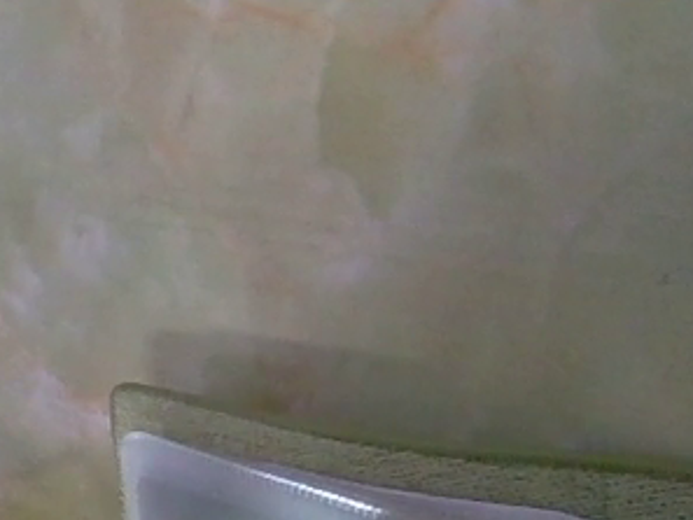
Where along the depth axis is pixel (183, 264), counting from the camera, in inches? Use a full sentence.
Pixel (183, 264) is at a depth of 5 inches.
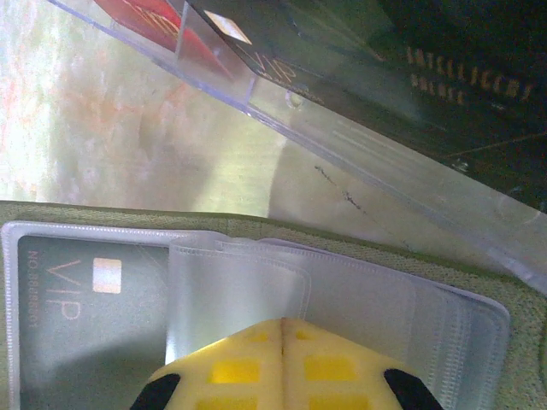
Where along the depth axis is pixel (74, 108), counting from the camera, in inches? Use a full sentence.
Pixel (74, 108) is at a depth of 8 inches.
